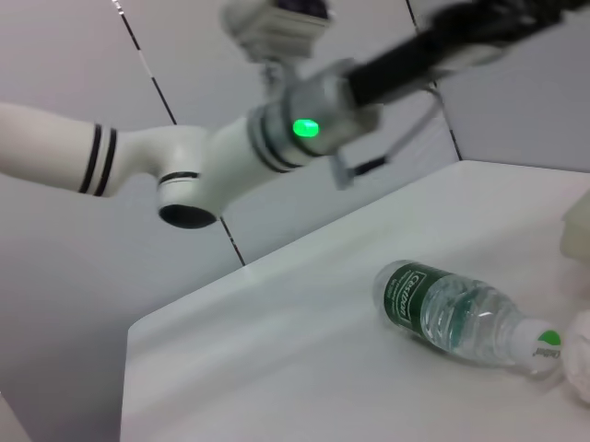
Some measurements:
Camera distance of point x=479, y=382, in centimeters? ~40.1 centimeters.
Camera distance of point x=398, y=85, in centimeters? ~39.5 centimeters.
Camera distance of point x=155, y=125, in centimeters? ~79.7 centimeters.
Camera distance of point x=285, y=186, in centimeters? ~86.8 centimeters.
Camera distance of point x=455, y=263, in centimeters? ~58.7 centimeters.
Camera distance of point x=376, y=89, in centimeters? ~40.0 centimeters.
